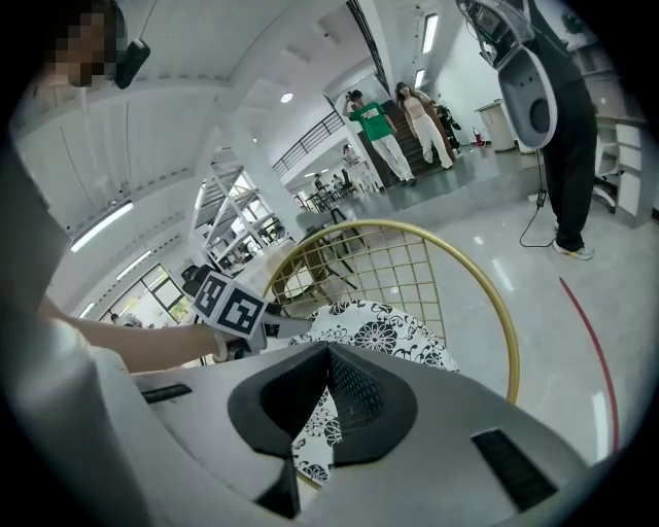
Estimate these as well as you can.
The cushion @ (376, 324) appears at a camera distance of 28.5 cm.
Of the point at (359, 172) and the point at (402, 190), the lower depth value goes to the point at (402, 190).
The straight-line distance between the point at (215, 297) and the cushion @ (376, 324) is 27.3 cm.
